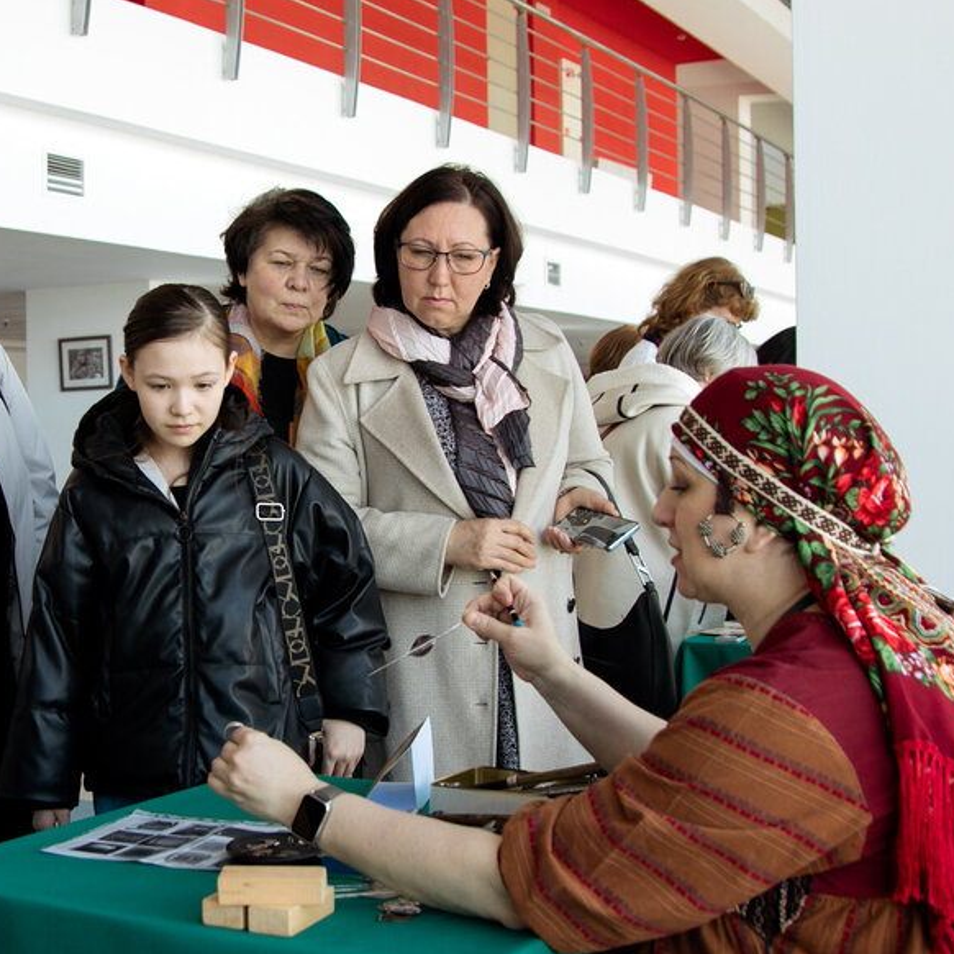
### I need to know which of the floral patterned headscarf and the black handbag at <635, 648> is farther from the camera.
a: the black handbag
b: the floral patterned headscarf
a

